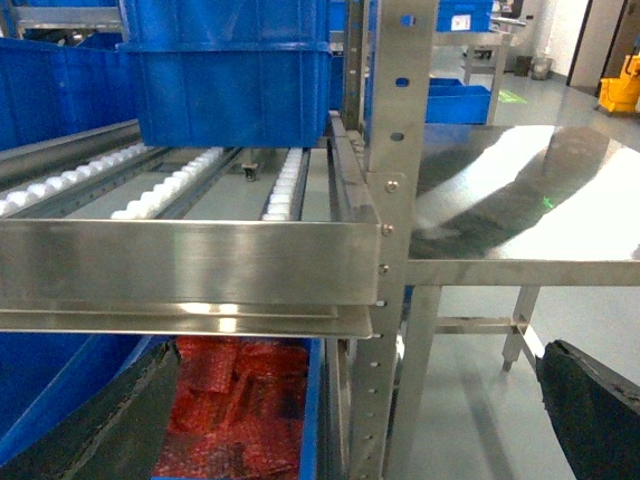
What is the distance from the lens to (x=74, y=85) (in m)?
0.825

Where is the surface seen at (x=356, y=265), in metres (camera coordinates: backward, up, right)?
(-0.336, -0.019, 0.027)

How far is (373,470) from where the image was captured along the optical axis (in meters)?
0.693

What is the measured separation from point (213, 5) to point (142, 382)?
75.7cm

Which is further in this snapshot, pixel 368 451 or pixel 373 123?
pixel 368 451

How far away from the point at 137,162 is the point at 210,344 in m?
0.409

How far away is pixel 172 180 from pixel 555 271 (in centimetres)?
48.4

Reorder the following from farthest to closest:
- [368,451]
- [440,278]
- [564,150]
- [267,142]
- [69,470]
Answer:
1. [564,150]
2. [267,142]
3. [368,451]
4. [440,278]
5. [69,470]

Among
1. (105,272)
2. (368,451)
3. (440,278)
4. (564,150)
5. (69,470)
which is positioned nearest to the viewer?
(69,470)

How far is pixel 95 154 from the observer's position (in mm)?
788

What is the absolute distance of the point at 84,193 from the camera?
1.960 feet

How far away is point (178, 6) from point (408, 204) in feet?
1.733

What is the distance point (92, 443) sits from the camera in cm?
6.6

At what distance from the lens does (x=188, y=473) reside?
661 mm

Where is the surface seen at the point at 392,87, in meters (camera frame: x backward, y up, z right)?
(-0.398, 0.133, 0.063)

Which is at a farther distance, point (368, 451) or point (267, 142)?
point (267, 142)

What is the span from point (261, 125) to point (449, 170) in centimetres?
34.5

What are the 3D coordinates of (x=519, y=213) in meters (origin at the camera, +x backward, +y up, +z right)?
(-0.658, 0.038, 0.291)

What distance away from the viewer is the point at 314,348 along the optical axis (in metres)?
0.839

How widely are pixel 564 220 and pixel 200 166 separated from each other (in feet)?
1.730

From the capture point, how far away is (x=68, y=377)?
2.544 feet

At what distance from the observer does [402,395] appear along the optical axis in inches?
26.21

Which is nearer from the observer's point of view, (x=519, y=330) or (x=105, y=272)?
(x=105, y=272)
